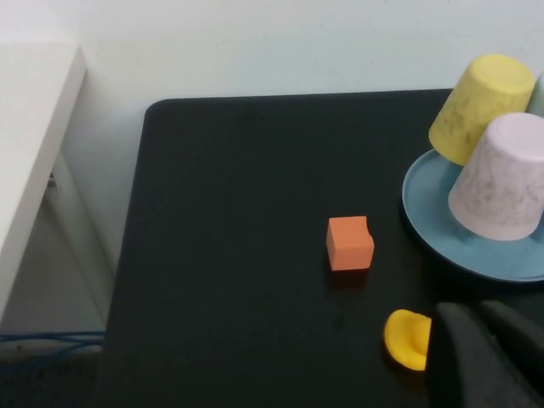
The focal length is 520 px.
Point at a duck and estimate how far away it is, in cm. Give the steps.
Pixel: (407, 339)
Edge pixels: (402, 366), (409, 310)
Apparent span = sqrt((409 - 402)^2 + (366 - 310)^2) = 56 px
Real span: about 5.3 cm
Distance = focal length * real span / apparent span = 520 * 5.3 / 56 = 49.2 cm
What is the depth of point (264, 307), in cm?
51.6
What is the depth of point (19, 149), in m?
0.548
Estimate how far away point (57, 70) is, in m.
0.660
